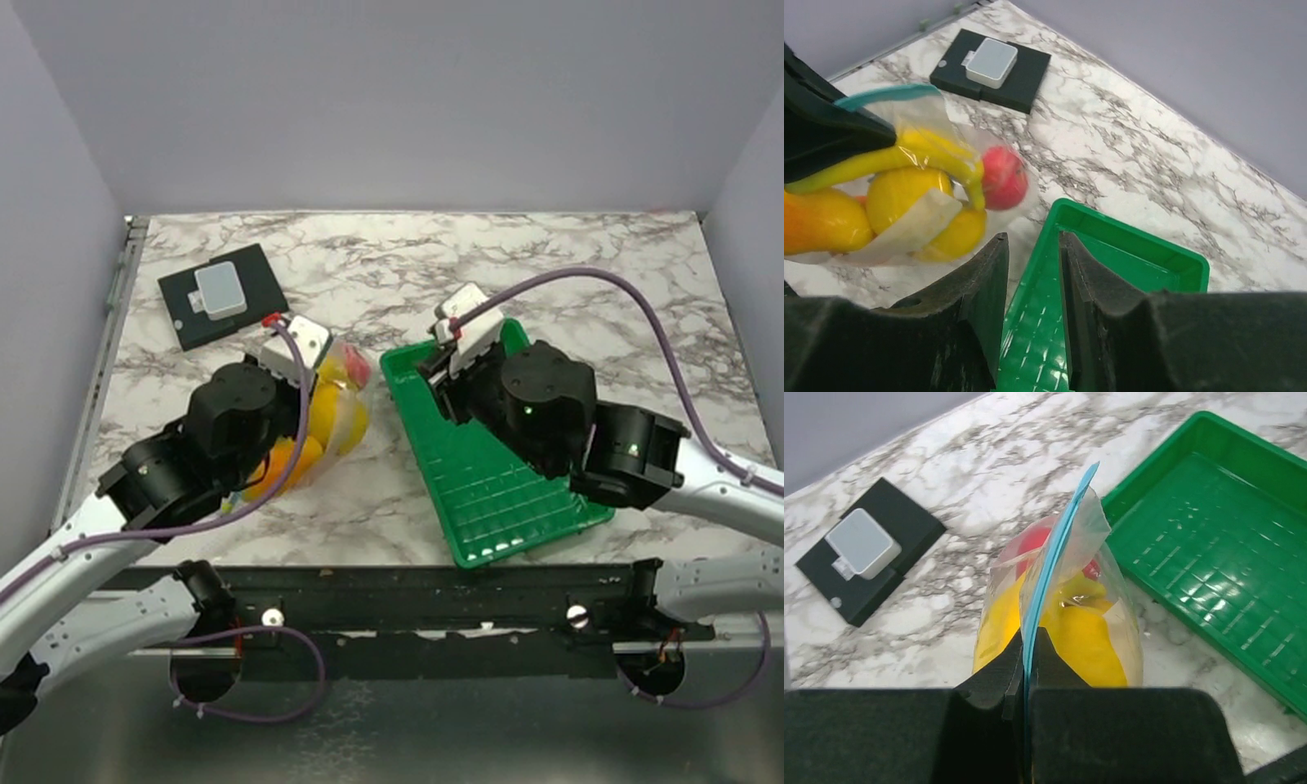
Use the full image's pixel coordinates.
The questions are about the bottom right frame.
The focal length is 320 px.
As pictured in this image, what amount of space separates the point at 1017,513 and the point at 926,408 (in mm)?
300

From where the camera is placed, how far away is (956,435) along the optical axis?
22.81 inches

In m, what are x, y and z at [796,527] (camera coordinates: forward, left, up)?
(0.568, 0.451, 0.117)

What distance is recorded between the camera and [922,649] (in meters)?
0.446

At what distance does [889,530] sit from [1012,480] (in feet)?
0.689

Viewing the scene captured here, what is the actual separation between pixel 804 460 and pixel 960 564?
1.241 ft

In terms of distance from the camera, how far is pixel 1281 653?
0.364 metres

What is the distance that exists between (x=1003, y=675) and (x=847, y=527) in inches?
20.03

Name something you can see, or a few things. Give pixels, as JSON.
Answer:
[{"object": "light blue zipper", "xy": [1057, 547]}]

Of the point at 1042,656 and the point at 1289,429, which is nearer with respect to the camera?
the point at 1042,656

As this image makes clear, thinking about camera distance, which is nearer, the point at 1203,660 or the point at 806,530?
the point at 1203,660

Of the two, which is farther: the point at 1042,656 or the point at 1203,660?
the point at 1203,660

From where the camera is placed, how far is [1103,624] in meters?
0.186

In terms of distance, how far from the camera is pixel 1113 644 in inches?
7.22

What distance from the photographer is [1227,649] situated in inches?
12.99

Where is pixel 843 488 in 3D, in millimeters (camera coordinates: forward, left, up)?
(583, 377, 192)

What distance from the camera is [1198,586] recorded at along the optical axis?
407mm

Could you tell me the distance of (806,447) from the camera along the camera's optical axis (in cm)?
55.9
